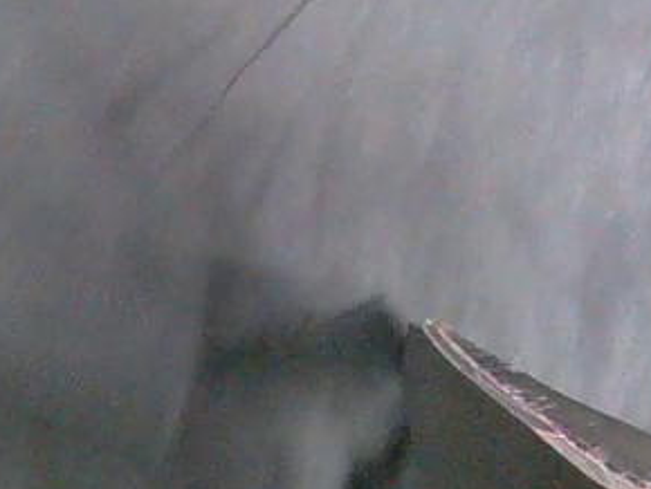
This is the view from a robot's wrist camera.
Q1. depth from camera for the black shirt seen at (131, 28)
A1. 6.3 in

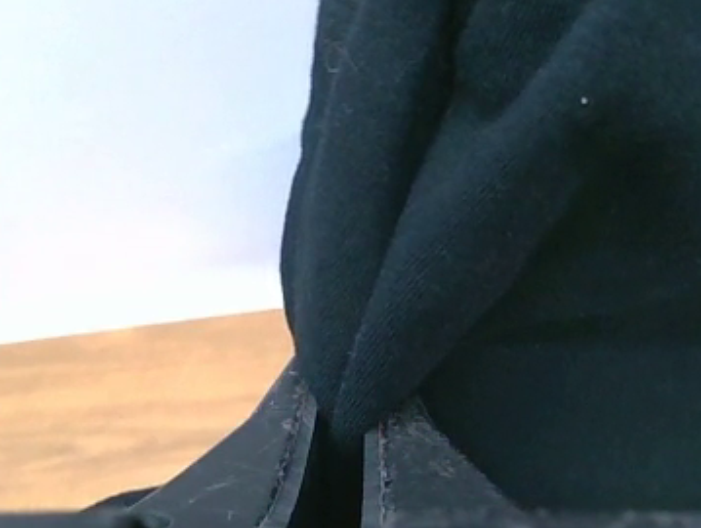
Q2. depth from camera for the black t-shirt seen at (633, 200)
A2. 6.1 in

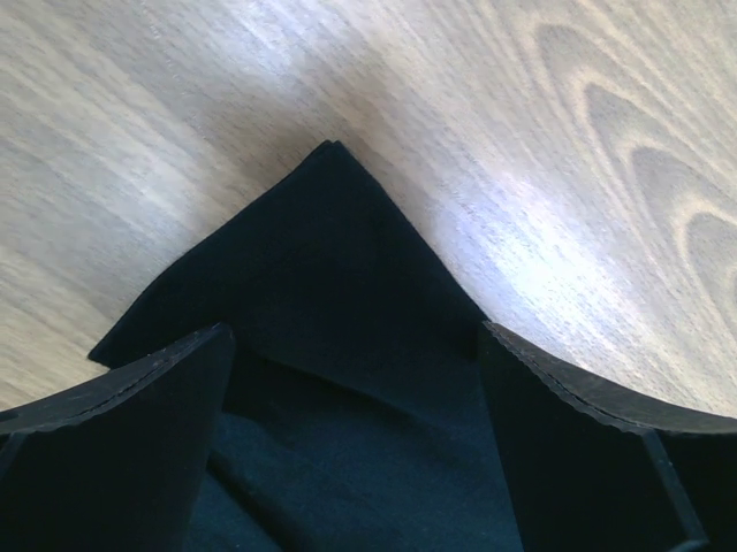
Q3. depth from camera for the large black cloth t-shirt seen at (325, 259)
A3. 5.7 in

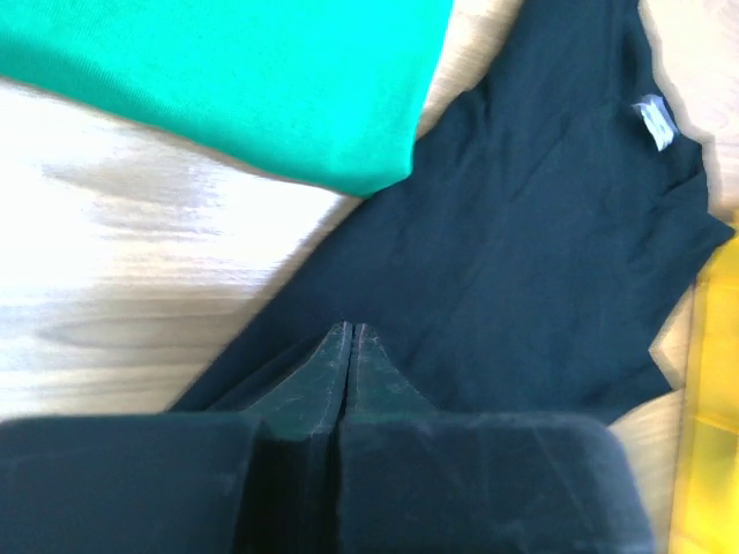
Q4. depth from camera for the green shirt seen at (231, 81)
A4. 6.3 in

